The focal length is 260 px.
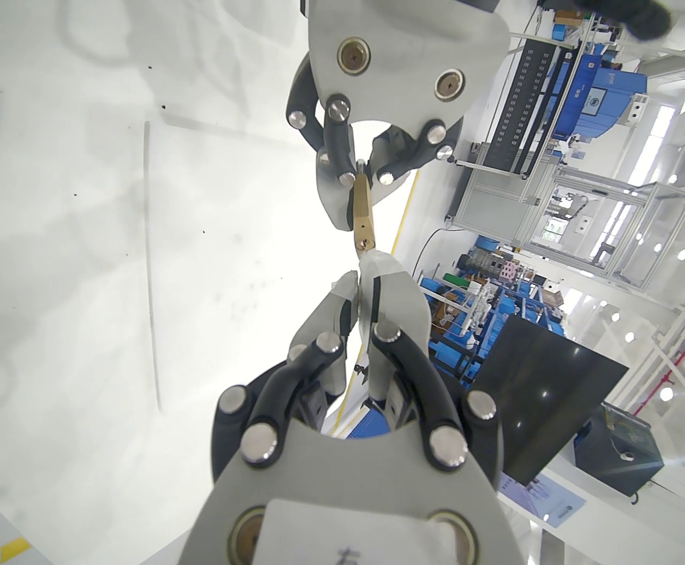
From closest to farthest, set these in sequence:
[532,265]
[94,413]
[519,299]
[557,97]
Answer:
[94,413]
[557,97]
[519,299]
[532,265]

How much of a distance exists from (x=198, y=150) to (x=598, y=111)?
5665 millimetres

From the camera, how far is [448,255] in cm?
424.4

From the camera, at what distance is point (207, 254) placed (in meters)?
0.241

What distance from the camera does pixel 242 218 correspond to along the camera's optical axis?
253 millimetres

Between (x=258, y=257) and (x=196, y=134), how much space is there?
13.5 centimetres

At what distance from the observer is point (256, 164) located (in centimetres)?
24.0

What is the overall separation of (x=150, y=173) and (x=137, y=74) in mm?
64

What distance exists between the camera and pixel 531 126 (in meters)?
2.041

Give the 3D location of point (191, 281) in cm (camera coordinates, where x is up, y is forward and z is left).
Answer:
(-1.2, 24.0, 15.0)

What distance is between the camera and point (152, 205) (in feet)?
0.623

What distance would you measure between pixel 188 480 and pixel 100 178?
445 mm

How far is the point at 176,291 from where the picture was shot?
0.764ft

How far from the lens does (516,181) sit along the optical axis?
8.605 ft

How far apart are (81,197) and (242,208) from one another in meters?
0.121

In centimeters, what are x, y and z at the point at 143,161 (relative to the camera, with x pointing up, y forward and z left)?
(7.8, 17.4, 14.7)

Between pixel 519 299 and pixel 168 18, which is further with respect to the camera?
pixel 519 299

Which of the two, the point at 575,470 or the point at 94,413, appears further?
the point at 575,470

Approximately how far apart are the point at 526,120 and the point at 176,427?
2.814 m

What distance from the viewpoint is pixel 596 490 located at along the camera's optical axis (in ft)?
7.406

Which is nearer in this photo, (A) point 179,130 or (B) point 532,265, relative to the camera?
(A) point 179,130

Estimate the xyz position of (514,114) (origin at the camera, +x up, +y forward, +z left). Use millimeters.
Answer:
(1297, 2051, -1404)

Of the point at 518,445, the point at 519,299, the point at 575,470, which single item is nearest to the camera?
the point at 518,445
